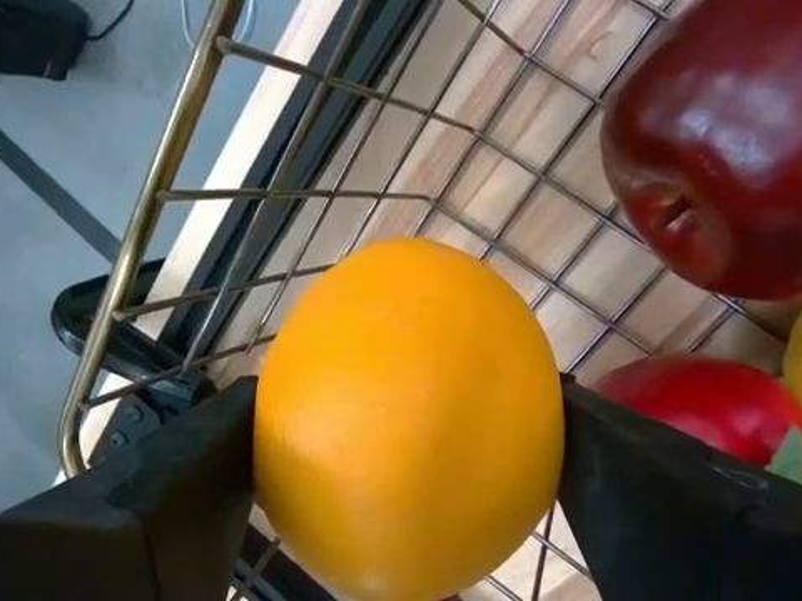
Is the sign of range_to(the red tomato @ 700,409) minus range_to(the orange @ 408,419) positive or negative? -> positive
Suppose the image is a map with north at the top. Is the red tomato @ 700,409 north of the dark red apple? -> no
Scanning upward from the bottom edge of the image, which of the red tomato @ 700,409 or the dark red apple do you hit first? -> the red tomato
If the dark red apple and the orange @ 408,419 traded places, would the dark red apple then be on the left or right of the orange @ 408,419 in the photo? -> left
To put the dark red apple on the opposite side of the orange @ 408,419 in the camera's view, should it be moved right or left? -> left
